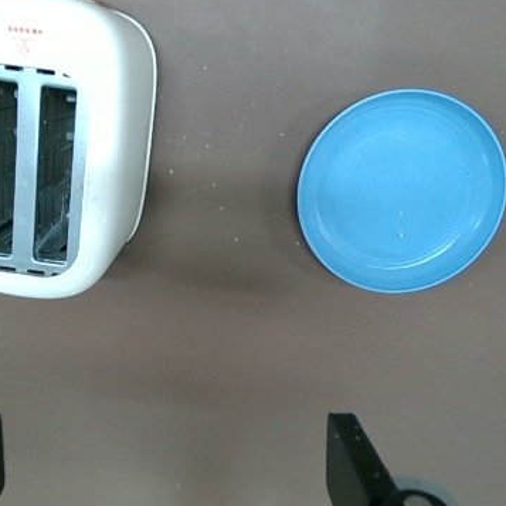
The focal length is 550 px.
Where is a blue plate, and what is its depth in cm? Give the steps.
Pixel: (403, 186)
Endpoints: (402, 90), (402, 291)
Size in pixels = 291 − 90 = 201 px
Real size ≈ 19.8 cm
Distance from the camera = focal length × real size / size in pixels = 550 × 19.8 / 201 = 54.2 cm
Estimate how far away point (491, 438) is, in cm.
61.1
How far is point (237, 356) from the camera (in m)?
0.599
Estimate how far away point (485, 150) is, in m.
0.519
